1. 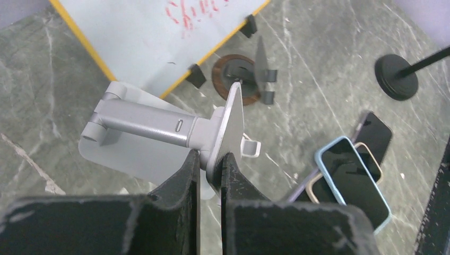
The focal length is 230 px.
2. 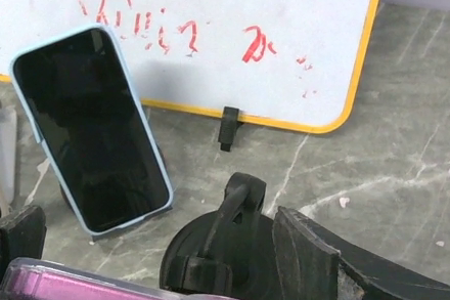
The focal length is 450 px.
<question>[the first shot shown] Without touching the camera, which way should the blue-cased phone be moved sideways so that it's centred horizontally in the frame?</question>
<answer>Left</answer>
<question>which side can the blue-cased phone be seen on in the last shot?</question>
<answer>Left</answer>
